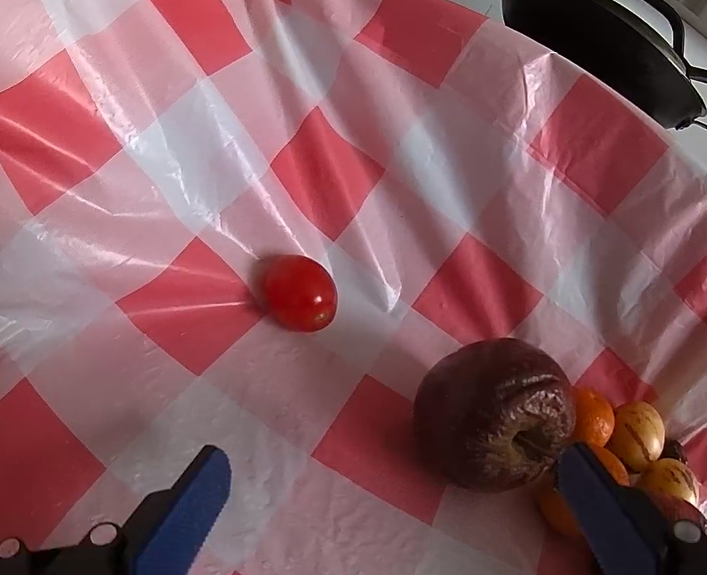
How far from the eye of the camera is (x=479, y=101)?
0.18 m

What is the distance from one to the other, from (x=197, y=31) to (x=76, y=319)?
0.15 m

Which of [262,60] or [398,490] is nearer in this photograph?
[398,490]

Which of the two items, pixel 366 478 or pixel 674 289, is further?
pixel 674 289

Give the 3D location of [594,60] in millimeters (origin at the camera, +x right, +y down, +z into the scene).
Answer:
(249, -260, 326)

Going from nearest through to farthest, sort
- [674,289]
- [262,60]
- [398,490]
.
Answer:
[398,490], [674,289], [262,60]

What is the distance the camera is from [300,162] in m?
0.21

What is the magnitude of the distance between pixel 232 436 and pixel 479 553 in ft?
0.36

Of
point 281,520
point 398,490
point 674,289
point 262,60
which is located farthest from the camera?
point 262,60

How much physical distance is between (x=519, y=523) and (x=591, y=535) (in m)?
0.09

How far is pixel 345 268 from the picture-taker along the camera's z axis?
22.0cm

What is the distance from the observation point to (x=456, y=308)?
0.730 feet

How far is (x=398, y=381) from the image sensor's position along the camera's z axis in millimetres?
193

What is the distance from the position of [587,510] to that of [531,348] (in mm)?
75

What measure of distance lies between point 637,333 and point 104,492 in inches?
10.59

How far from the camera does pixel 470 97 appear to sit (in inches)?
7.12

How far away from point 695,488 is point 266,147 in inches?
12.04

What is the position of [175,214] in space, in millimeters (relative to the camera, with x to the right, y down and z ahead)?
(-80, -34, 166)

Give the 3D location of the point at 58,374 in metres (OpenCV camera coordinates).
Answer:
(-0.122, 0.030, 0.128)

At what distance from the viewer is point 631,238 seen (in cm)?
17.1

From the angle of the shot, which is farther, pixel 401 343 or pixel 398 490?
pixel 401 343

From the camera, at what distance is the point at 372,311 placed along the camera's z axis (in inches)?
8.68

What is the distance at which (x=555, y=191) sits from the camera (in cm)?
18.2
